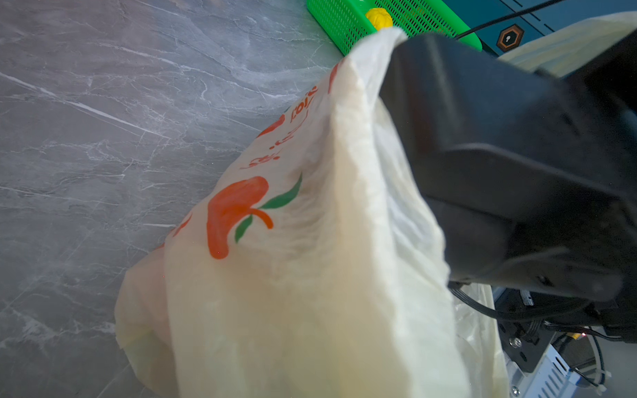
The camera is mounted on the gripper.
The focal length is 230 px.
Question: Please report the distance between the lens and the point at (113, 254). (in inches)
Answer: Roughly 9 inches from the viewpoint.

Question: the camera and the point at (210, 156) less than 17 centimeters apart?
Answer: Nope.

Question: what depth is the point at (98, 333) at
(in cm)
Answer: Maybe 20 centimeters.

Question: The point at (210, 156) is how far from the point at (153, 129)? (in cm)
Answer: Roughly 8 centimeters in a straight line.

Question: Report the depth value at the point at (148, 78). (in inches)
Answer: Roughly 13 inches.

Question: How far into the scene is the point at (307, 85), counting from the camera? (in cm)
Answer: The depth is 43 centimeters.

